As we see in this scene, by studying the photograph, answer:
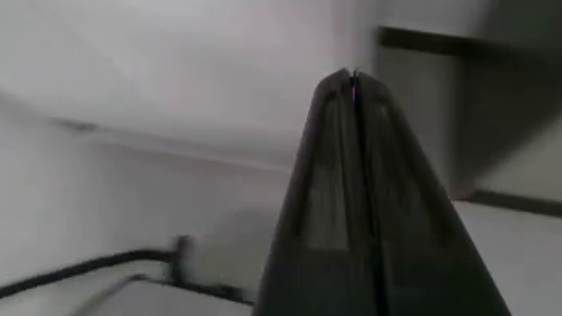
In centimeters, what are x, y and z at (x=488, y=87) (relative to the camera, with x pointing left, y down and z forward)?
(-30.9, -10.5, 74.1)

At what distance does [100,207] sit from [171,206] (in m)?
0.157

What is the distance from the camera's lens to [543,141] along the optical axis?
19.60 inches

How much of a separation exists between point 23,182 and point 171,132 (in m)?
0.565

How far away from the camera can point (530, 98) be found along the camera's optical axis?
1.736 feet

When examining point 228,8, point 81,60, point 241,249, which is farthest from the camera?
point 241,249

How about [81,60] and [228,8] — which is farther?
[81,60]

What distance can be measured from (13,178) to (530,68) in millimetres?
1105

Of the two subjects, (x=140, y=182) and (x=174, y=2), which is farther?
(x=140, y=182)

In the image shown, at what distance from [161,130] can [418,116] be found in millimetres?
552

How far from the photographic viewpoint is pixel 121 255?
112.4 centimetres

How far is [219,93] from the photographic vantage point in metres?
0.607

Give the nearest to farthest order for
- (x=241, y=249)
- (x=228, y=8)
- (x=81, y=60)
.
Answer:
(x=228, y=8), (x=81, y=60), (x=241, y=249)

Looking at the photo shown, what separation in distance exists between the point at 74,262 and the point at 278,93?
0.768 metres

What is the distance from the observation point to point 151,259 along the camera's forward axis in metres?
1.125

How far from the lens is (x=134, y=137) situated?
3.005 ft

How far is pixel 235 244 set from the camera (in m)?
1.112

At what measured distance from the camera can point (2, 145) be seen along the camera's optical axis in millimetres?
1230

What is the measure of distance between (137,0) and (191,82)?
17.5 cm

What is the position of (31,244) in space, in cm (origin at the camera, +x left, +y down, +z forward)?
(53.4, 18.3, 115.9)

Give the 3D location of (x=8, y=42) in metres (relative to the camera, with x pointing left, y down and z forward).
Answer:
(0.284, -0.122, 0.548)

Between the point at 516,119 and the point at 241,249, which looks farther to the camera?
the point at 241,249

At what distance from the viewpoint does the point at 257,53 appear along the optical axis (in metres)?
0.478
